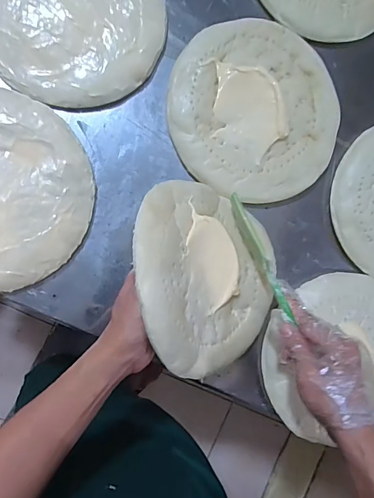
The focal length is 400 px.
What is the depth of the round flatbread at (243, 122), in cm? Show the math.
Opposite edges: (253, 18), (253, 203)
Actual size ≈ 21.2 cm
Apparent size = 203 − 18 = 185 px
Distance from the camera = focal length × actual size ÷ apparent size = 400 × 21.2 ÷ 185 = 45.8 cm
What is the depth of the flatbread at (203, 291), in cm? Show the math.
Opposite edges: (197, 182), (197, 380)
Actual size ≈ 19.9 cm
Apparent size = 380 − 182 = 198 px
Distance from the camera = focal length × actual size ÷ apparent size = 400 × 19.9 ÷ 198 = 40.2 cm
